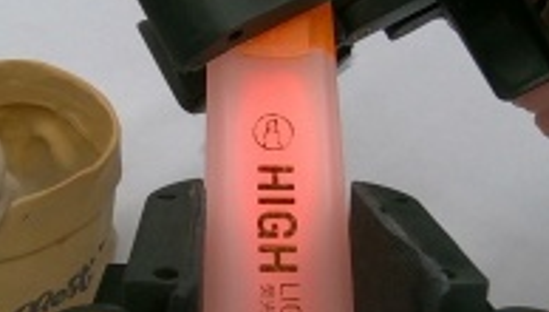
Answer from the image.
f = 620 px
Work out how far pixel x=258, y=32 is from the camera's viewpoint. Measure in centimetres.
~10.2 centimetres
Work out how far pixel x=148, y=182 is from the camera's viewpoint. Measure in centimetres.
~28.7 centimetres
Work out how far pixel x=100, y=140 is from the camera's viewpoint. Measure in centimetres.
~20.5 centimetres
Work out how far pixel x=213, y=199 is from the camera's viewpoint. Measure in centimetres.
~9.6 centimetres
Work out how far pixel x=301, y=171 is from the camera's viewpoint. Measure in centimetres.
~9.7 centimetres
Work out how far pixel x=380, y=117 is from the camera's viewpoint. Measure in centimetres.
~37.1 centimetres
